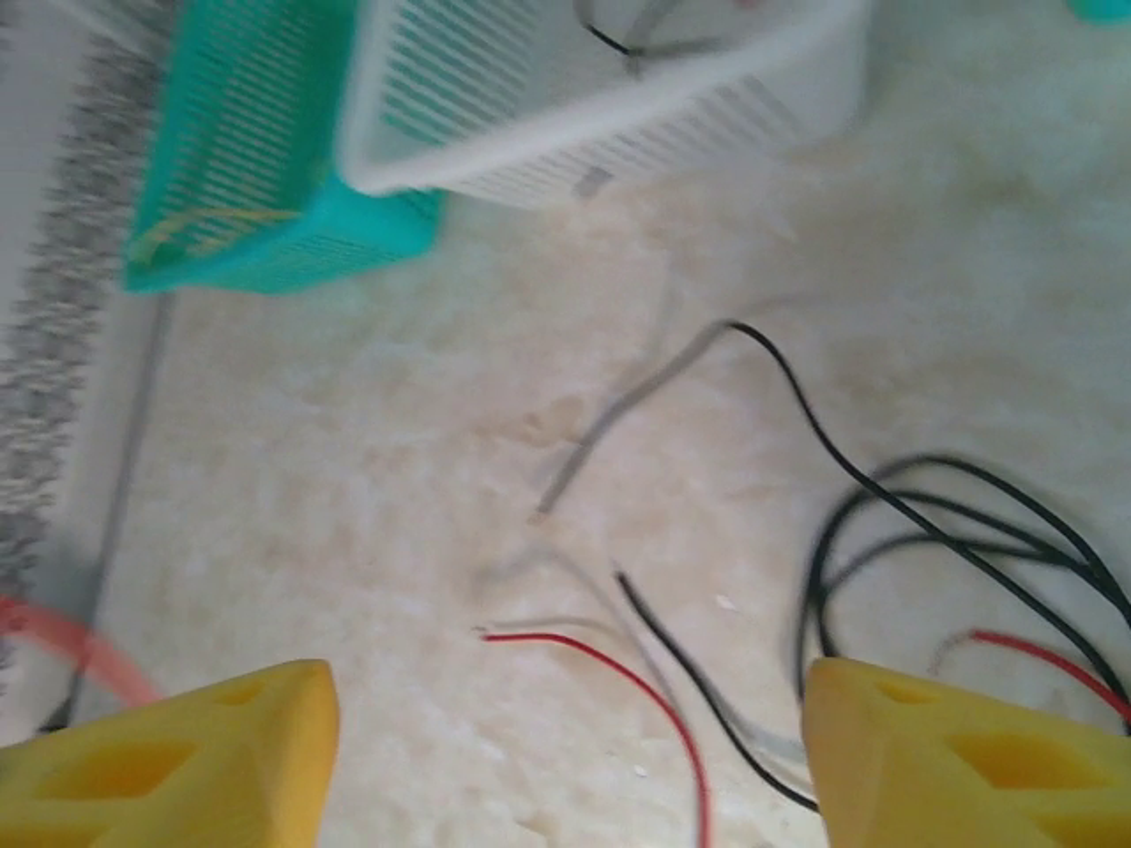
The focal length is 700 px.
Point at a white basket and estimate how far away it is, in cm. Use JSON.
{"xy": [485, 98], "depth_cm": 39.9}
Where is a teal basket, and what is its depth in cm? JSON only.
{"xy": [244, 207], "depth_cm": 55.8}
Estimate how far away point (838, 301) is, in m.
0.290
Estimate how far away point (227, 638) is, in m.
0.502
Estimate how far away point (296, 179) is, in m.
0.581
